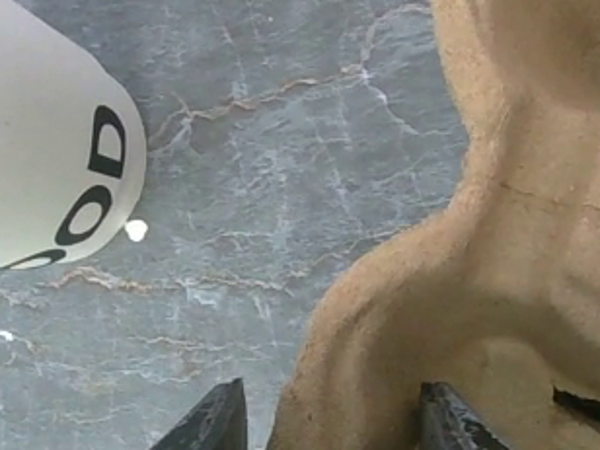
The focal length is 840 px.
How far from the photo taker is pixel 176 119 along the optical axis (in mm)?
247

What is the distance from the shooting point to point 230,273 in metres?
0.234

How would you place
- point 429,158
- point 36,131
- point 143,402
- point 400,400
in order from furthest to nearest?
point 143,402
point 429,158
point 36,131
point 400,400

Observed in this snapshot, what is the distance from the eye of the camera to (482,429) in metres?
0.114

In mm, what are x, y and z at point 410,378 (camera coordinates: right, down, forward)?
(20, 28, 148)

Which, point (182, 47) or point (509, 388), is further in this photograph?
point (182, 47)

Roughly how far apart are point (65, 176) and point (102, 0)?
2.98 inches

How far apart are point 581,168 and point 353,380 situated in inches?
1.99

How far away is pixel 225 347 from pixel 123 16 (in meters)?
0.103

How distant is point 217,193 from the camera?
23.9 centimetres

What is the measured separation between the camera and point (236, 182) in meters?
0.237

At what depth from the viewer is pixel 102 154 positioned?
0.223 m

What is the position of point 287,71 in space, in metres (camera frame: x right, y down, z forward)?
(-0.003, -0.041, 0.235)

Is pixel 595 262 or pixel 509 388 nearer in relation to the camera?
pixel 595 262

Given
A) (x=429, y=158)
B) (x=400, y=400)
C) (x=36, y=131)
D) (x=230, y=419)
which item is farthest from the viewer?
(x=429, y=158)

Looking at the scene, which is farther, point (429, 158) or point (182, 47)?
point (182, 47)

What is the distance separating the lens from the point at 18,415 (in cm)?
25.5

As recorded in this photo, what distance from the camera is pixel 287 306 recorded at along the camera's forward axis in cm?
22.6

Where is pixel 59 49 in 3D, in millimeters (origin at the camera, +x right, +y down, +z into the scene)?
(-59, -43, 215)

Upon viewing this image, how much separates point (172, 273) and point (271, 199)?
3.6 cm

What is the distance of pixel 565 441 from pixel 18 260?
14.3cm

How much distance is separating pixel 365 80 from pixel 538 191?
96 mm

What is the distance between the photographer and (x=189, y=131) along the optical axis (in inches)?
9.63
